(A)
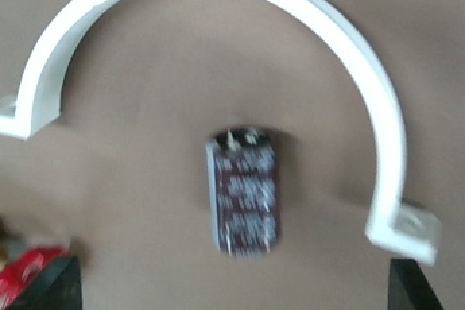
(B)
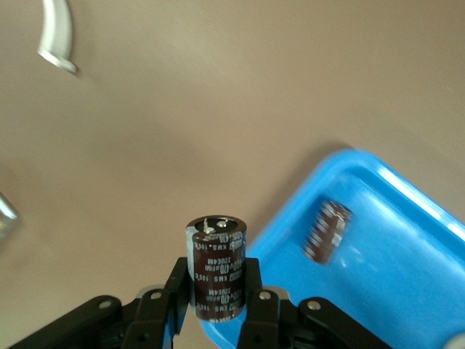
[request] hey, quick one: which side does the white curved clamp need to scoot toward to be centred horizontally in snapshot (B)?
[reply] Right
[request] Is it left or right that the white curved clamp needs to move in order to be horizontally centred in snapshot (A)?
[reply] Left
